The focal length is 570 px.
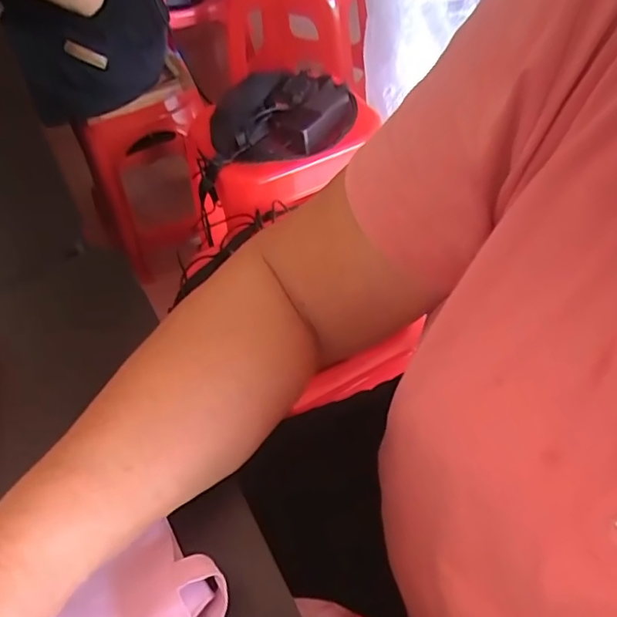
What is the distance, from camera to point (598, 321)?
219 millimetres

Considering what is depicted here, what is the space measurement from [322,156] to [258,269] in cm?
67.2

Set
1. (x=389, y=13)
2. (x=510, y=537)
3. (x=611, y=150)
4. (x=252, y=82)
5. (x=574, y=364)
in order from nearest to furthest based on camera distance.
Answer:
(x=611, y=150), (x=574, y=364), (x=510, y=537), (x=252, y=82), (x=389, y=13)

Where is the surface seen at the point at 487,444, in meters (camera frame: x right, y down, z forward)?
(0.081, 0.062, 0.260)

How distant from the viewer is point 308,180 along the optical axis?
0.980 m

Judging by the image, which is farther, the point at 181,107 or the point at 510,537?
the point at 181,107

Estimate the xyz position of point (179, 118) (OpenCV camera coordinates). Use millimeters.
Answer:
(-284, -418, 1260)

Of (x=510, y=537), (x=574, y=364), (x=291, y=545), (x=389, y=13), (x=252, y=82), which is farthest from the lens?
(x=389, y=13)

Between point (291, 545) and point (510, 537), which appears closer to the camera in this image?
point (510, 537)

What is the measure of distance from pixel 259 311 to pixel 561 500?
0.173 m

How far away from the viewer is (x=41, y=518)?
0.223m

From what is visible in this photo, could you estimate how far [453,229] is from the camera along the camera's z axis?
0.264m

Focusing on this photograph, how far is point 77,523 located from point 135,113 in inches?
42.15

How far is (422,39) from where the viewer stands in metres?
1.126

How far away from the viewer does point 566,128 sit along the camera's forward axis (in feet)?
0.711

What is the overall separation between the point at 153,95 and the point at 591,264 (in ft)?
3.658

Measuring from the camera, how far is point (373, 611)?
1.677 ft

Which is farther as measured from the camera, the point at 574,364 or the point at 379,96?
the point at 379,96

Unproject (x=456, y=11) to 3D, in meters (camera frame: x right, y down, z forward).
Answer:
(0.289, -0.580, 1.121)

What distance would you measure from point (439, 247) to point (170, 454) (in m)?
0.160

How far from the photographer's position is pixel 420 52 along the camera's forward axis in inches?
44.77

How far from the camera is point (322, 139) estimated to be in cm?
96.4

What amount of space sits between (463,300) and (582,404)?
0.214 ft
